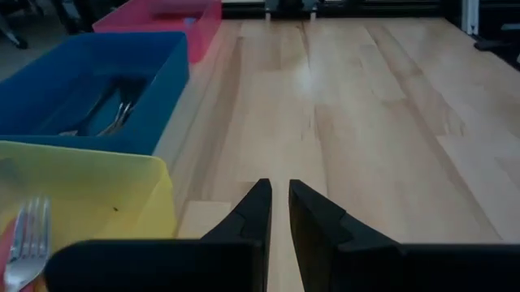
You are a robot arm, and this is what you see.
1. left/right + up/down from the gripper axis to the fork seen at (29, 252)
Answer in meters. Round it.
To center the fork seen at (29, 252) on the tool axis, the gripper moves 0.19 meters to the left and 0.09 meters down.
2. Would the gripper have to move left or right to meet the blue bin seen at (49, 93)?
Confirmed: left.
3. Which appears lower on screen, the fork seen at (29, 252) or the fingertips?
The fork seen at (29, 252) is lower in the photo.
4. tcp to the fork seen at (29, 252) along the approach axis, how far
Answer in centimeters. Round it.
Around 6 centimeters forward.
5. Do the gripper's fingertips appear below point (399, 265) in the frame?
No.
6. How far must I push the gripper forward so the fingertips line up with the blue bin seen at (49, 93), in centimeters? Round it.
Roughly 27 centimeters.
